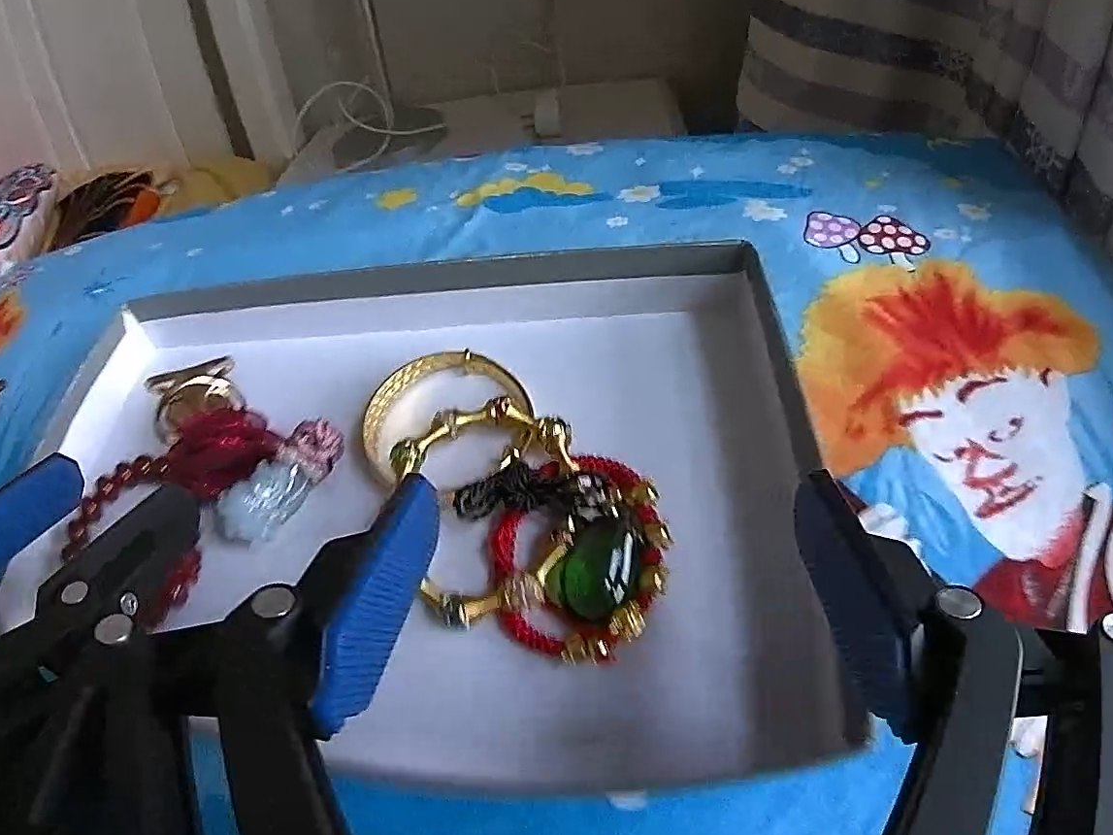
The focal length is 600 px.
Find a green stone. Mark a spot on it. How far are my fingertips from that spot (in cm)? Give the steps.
Where the fingertips would meet: pixel (621, 498), depth ≈ 12.9 cm
Green stone: pixel (599, 574), depth ≈ 14.9 cm
Forward = object depth − fingertip depth = 14.9 − 12.9 = 2.0 cm
Right of the fingertips ≈ -0.6 cm
Down from the fingertips ≈ 2.7 cm
Straight-line distance = √(forward² + right² + down²) = √(2.0² + (-0.6)² + 2.7²) = 3.4 cm
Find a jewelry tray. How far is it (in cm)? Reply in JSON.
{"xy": [663, 354], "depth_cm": 21.6}
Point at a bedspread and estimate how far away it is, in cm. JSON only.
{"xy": [1008, 417], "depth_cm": 18.7}
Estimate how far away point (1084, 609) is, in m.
0.132
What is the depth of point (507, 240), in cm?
27.2
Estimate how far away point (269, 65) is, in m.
0.661
